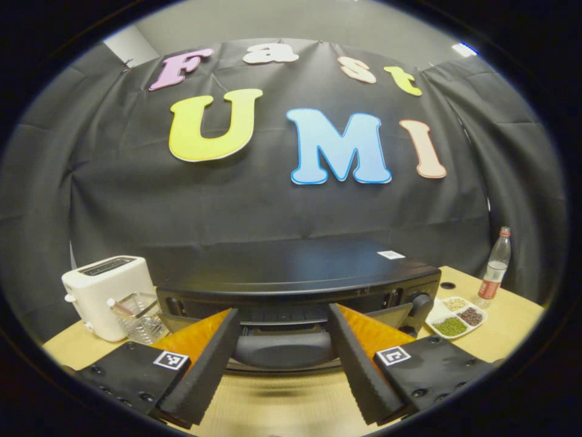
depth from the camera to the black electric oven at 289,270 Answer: I'd estimate 0.247 m.
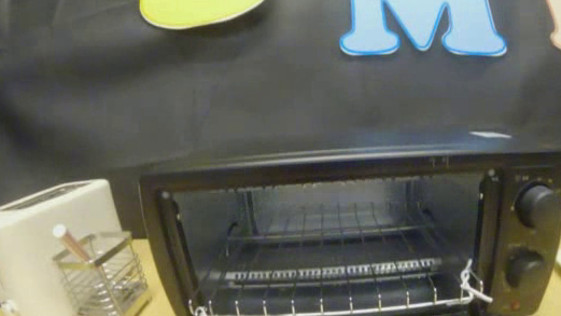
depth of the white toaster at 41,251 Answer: I'd estimate 0.348 m.
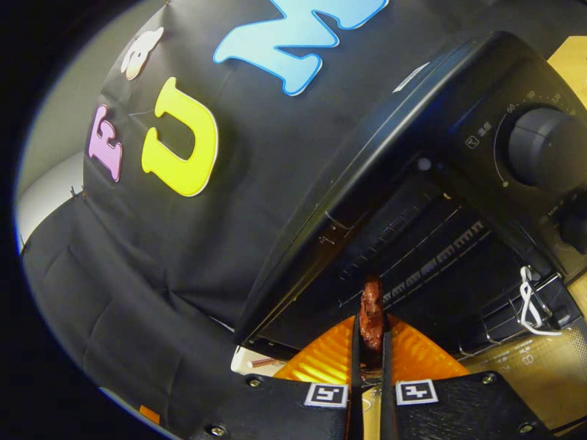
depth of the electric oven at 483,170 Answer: I'd estimate 0.064 m.
